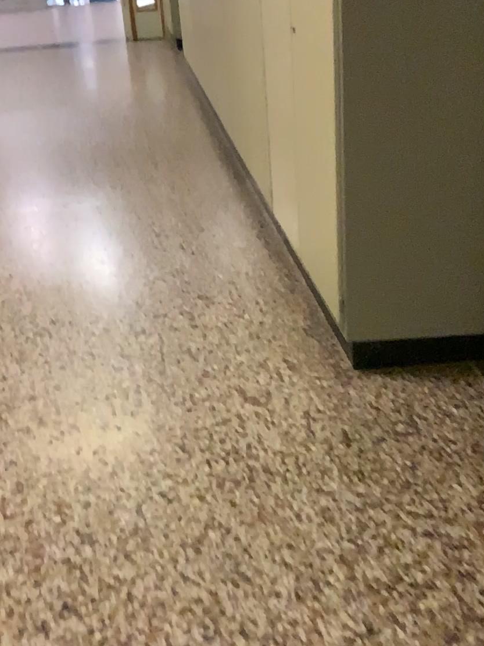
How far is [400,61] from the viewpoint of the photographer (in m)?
2.57

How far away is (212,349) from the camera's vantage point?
3145mm

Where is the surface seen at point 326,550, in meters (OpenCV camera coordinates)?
(0.20, 0.53, 2.14)

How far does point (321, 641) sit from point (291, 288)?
1882 mm

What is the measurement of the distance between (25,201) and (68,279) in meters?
1.19

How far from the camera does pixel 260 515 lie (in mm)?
2279

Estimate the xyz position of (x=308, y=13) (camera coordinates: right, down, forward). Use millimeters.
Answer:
(203, -935, 2894)

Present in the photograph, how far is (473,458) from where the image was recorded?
243 cm

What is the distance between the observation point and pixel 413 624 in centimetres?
189

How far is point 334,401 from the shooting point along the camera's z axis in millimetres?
2764

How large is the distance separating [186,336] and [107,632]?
4.78ft

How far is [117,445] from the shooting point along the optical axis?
263cm

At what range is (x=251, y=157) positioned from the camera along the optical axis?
466 centimetres

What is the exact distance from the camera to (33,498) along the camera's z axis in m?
2.42

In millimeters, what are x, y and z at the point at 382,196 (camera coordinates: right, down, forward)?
(409, -364, 2719)

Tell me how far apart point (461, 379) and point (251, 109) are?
2.08m
